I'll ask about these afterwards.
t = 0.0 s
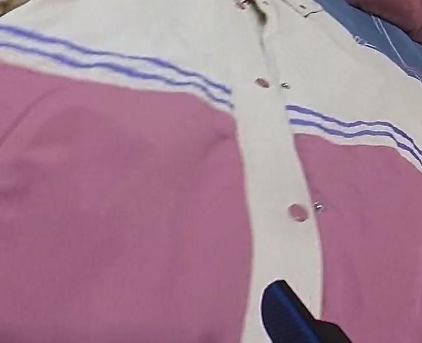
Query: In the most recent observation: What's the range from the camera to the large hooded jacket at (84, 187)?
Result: around 19.0 centimetres
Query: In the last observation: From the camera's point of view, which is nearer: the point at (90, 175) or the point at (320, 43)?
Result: the point at (90, 175)
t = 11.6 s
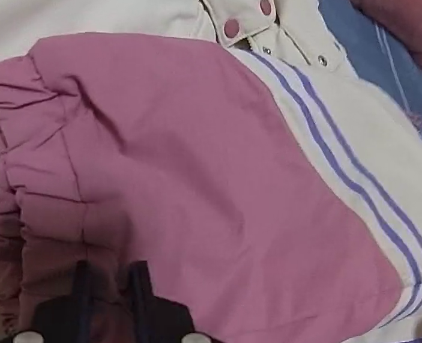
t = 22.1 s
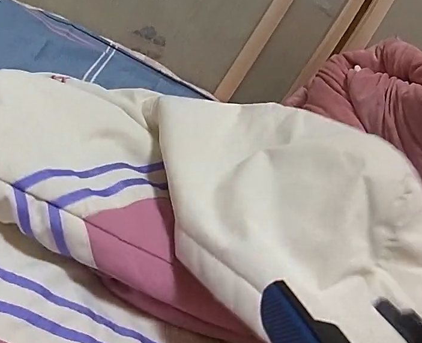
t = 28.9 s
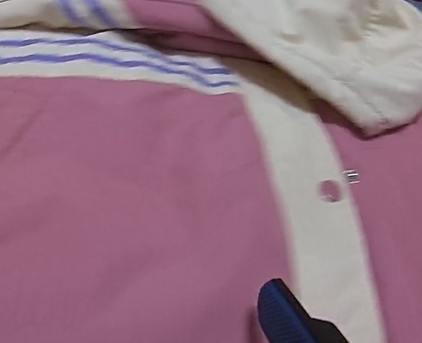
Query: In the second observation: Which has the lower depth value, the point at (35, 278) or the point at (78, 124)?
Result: the point at (35, 278)
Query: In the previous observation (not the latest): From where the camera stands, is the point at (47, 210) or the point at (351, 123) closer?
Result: the point at (47, 210)
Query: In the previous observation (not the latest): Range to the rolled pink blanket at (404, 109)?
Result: around 76.6 centimetres
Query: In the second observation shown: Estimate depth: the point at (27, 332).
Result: around 6.9 centimetres
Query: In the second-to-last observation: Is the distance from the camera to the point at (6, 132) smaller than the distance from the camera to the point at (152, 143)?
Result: yes
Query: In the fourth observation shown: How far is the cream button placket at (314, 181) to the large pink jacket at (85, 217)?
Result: around 13.2 centimetres
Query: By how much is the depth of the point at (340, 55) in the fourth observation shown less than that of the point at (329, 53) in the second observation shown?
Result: 6.6 centimetres
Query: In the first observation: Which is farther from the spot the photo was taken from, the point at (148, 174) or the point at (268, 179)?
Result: the point at (268, 179)
